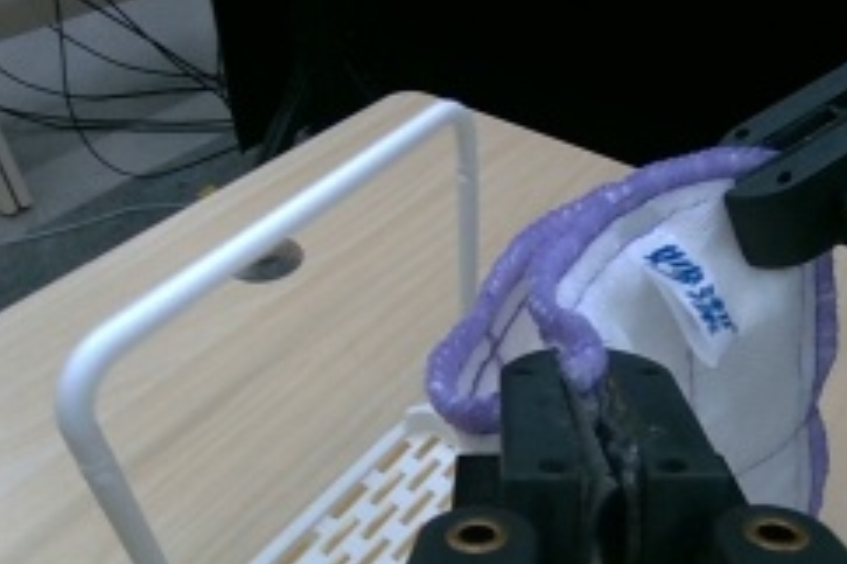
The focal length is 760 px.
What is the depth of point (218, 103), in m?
1.891
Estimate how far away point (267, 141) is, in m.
1.447
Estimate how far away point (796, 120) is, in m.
0.156
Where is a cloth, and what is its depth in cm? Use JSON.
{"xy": [624, 278], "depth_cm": 13.5}
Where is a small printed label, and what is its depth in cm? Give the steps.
Location: (673, 267)
Edge pixels: (655, 236), (723, 347)
Span in the image = √((723 − 655)² + (347 − 236)²) = 130 px
Real span ≈ 2.5 cm
Depth = focal length × real span ÷ span in the image = 760 × 2.5 ÷ 130 = 14.6 cm
